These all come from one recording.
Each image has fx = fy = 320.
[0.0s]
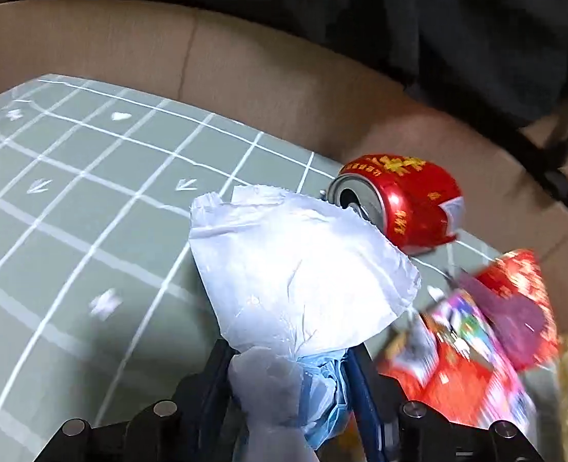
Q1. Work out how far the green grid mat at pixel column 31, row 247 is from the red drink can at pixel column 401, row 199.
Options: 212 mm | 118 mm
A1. 212 mm

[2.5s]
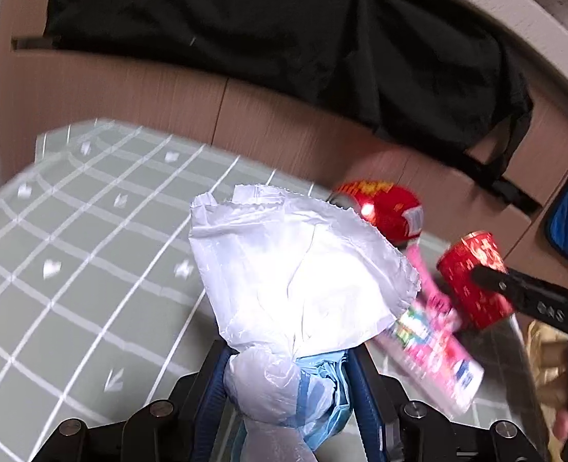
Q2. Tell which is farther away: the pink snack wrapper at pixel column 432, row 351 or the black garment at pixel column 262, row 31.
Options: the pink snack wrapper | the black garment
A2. the black garment

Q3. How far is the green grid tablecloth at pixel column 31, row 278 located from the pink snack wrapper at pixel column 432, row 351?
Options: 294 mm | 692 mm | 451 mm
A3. 294 mm

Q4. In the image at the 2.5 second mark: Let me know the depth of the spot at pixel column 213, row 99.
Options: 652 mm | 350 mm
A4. 350 mm

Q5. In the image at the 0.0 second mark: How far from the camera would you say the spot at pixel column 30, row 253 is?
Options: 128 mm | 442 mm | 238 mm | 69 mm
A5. 128 mm

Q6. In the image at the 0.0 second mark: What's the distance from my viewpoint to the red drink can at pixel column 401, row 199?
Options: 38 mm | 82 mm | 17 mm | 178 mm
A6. 178 mm

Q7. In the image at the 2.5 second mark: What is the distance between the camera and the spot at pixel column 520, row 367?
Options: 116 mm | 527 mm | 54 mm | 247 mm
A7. 247 mm

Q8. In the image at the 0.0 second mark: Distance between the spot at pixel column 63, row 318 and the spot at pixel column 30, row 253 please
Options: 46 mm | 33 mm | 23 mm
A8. 46 mm

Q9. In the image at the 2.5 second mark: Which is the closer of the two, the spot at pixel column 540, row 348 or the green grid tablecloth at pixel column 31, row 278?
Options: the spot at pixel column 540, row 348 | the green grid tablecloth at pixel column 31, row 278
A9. the green grid tablecloth at pixel column 31, row 278

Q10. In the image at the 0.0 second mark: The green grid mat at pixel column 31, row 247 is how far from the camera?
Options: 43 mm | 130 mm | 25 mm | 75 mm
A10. 130 mm

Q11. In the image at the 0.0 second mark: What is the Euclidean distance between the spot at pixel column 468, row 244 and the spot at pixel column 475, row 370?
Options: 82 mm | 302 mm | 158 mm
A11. 158 mm

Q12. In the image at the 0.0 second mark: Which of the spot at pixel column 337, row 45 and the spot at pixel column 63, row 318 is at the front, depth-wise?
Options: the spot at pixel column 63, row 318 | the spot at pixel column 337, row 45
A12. the spot at pixel column 63, row 318

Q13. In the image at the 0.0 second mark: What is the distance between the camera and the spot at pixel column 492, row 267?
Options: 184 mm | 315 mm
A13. 184 mm

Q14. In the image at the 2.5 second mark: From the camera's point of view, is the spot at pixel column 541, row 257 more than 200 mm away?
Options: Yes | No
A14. Yes

